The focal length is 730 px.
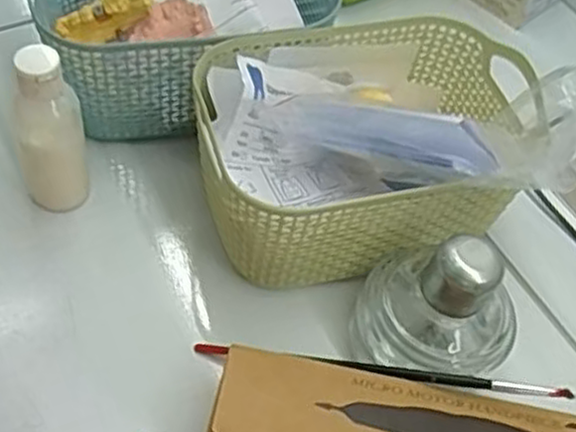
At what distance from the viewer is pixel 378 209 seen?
1.118ft

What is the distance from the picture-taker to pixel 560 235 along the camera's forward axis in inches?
16.95

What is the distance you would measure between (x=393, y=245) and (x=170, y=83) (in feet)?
0.488

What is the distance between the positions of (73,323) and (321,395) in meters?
0.134

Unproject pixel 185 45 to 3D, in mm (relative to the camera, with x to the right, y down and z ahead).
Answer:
(-54, -88, 379)

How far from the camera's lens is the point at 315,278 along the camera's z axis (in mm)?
382

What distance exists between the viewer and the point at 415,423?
0.320 m

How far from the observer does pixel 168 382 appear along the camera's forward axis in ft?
1.179

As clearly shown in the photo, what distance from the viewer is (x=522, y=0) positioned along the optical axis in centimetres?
53.0

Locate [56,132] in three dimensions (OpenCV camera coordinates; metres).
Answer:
(-0.116, -0.041, 0.361)

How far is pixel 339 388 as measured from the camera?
1.066ft

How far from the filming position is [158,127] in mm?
431

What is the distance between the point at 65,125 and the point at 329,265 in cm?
14.9

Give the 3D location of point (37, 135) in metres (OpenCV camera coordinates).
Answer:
(-0.125, -0.040, 0.360)

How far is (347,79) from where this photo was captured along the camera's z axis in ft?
1.394
